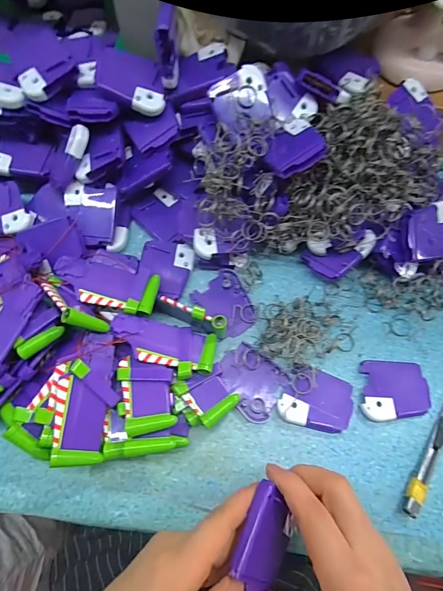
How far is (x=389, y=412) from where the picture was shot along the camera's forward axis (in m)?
0.301

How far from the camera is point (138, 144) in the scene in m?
0.328

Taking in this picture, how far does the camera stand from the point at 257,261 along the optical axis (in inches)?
14.00

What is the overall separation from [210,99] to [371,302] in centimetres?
24.4

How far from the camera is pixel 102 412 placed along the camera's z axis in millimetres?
269

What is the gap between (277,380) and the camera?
31.6 centimetres

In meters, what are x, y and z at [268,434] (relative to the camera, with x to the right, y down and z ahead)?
(0.041, 0.120, 0.301)

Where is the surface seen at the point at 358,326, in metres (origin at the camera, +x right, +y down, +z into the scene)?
(0.133, 0.031, 0.337)

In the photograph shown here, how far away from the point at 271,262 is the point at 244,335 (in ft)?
0.273

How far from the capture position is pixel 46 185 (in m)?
0.349

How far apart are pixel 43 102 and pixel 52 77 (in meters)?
0.023

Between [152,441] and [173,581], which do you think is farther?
[152,441]

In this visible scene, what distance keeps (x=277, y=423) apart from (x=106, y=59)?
35.4 cm

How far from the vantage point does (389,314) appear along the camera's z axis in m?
0.342

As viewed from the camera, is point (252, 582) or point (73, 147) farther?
point (73, 147)

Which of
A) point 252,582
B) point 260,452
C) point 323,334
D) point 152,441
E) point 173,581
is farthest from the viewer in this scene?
point 323,334

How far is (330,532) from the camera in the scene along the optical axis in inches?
7.96

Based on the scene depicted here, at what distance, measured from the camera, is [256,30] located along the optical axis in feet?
1.049

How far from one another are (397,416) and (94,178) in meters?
0.349

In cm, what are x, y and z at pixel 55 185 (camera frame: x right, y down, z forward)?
(-16.7, -11.0, 35.0)

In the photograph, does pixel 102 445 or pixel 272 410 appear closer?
pixel 102 445

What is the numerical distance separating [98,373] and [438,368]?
30.4cm

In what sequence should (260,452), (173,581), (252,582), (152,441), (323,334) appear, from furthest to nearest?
(323,334) → (260,452) → (152,441) → (252,582) → (173,581)
